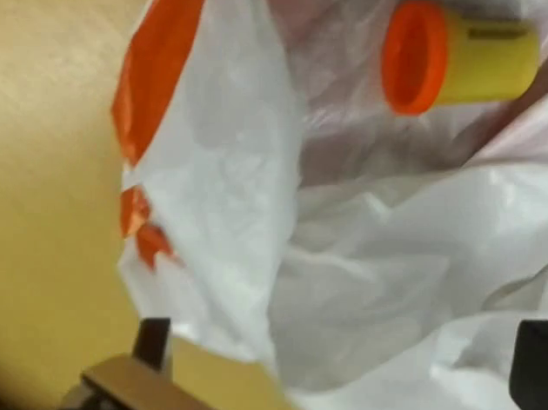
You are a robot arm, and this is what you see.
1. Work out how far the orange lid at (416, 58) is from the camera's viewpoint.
0.297 meters.
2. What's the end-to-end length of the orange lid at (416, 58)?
0.050 meters.
